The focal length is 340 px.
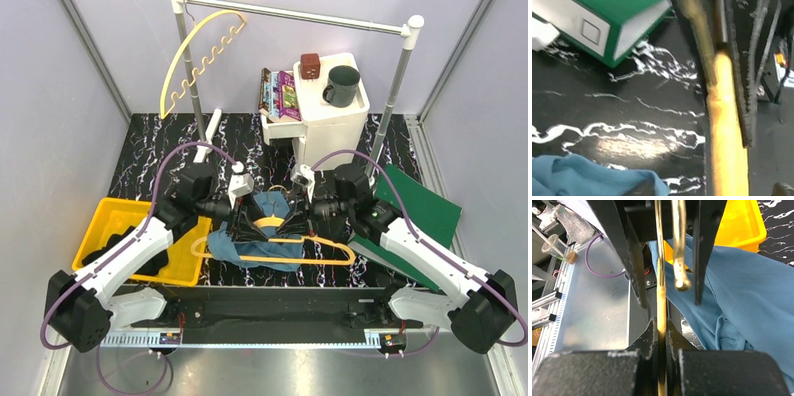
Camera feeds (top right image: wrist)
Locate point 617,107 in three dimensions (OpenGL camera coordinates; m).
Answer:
(-0.054, -0.013, -0.428)

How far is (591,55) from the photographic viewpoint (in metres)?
0.449

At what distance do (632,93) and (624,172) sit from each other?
114 millimetres

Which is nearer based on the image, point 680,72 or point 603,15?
point 603,15

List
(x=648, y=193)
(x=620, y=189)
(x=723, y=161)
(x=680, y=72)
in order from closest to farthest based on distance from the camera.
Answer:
(x=723, y=161)
(x=648, y=193)
(x=620, y=189)
(x=680, y=72)

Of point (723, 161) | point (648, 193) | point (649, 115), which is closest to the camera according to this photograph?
point (723, 161)

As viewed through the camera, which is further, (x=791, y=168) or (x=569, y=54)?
(x=569, y=54)

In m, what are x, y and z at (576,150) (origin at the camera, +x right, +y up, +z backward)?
(-0.094, -0.058, -0.388)

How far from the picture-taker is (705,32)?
0.128 m

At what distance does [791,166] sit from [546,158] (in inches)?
11.55

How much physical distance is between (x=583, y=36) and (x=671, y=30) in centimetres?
13.9

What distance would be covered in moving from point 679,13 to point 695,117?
32.1cm

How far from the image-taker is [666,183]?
0.385 meters

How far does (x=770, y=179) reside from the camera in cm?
41.0

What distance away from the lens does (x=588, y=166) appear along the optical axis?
14.51 inches

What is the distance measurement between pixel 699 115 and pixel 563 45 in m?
0.191

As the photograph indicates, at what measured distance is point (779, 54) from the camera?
1.722 feet

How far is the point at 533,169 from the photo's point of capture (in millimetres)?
352

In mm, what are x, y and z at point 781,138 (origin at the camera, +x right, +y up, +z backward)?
(162, -55, -450)

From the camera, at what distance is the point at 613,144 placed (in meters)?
0.400

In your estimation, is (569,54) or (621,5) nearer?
(621,5)

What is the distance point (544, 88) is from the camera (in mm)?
424
